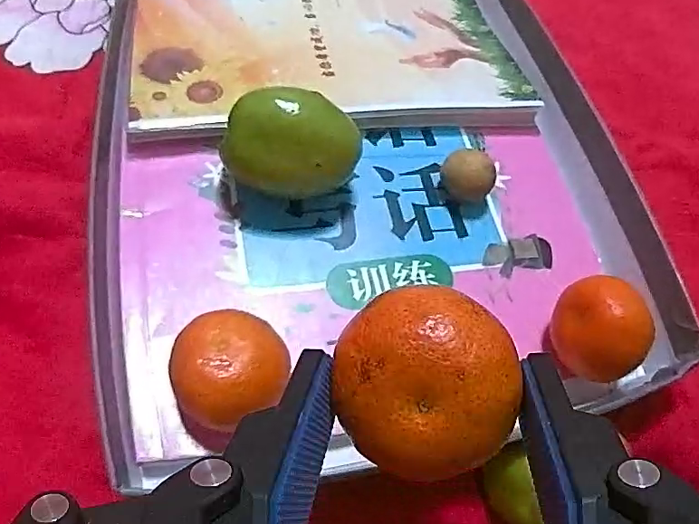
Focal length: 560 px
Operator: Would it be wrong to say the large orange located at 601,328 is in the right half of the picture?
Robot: No.
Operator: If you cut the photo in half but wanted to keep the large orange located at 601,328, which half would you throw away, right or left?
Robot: Left.
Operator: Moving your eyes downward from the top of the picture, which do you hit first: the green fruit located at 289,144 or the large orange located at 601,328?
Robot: The green fruit.
